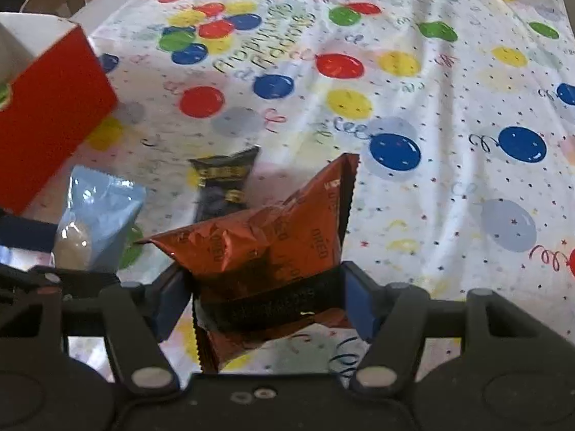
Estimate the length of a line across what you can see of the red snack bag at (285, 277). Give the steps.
True span ≈ 4.5 cm
Opposite edges: (256, 208), (306, 325)
Span in pixels = √((306 − 256)² + (325 − 208)²) = 127 px
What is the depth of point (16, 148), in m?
0.282
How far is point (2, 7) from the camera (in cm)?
132.3
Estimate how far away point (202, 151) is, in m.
0.318
